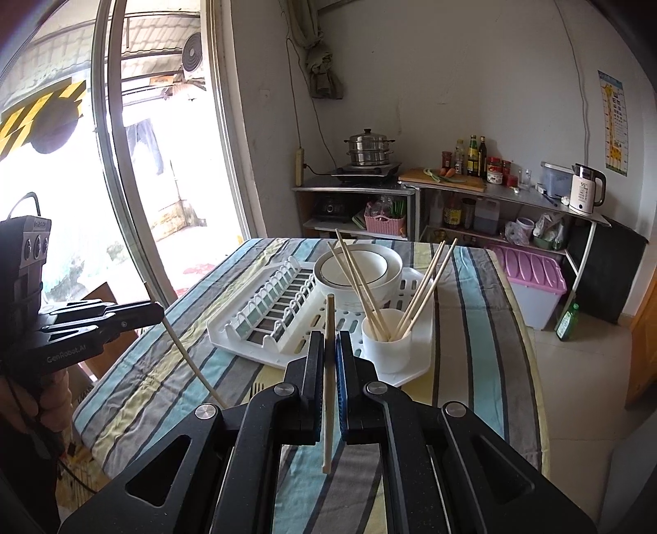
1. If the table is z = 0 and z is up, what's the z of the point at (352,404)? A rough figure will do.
0.22 m
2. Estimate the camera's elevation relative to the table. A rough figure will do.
0.30 m
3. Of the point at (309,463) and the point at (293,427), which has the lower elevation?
The point at (309,463)
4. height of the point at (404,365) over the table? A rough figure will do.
0.02 m
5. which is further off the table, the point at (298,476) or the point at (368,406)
The point at (368,406)
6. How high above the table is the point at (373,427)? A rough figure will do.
0.22 m
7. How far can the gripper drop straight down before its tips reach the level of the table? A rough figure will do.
0.20 m
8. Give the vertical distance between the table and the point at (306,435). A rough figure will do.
0.23 m
